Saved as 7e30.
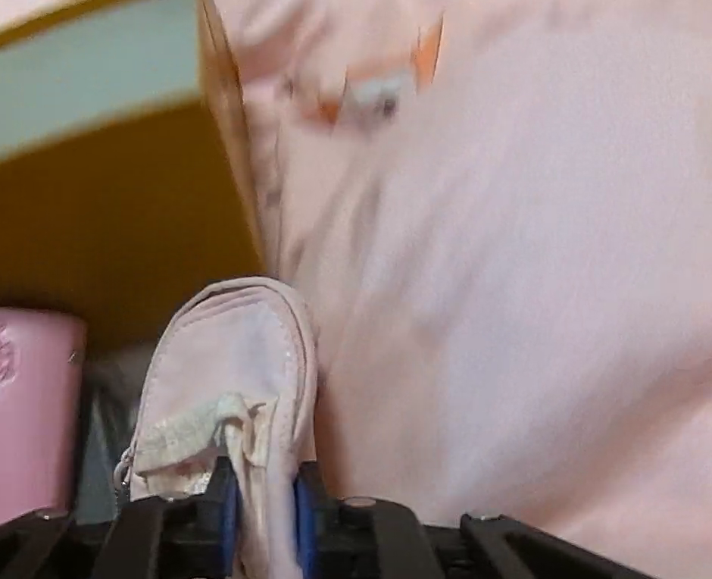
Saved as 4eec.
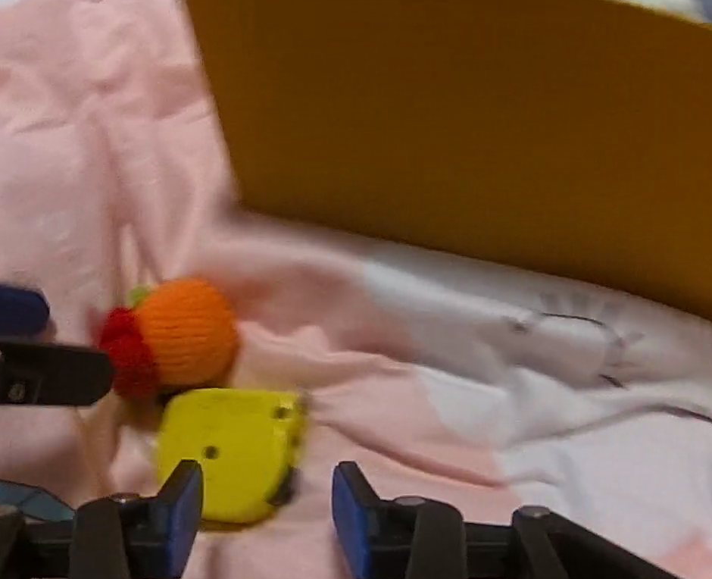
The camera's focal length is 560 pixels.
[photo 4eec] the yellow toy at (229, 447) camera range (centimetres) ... 19.7
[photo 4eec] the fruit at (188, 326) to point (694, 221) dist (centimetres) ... 19.1
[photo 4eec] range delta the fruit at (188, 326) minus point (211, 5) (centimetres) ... 3.2
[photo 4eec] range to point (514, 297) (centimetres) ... 21.3
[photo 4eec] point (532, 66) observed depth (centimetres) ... 15.7
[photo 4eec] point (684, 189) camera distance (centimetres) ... 16.6
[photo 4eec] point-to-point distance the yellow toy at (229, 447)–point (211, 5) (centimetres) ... 16.0
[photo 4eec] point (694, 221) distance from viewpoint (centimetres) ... 17.2
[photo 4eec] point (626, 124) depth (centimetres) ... 15.8
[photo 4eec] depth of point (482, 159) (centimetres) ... 19.2
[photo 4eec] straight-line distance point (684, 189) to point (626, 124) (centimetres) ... 3.1
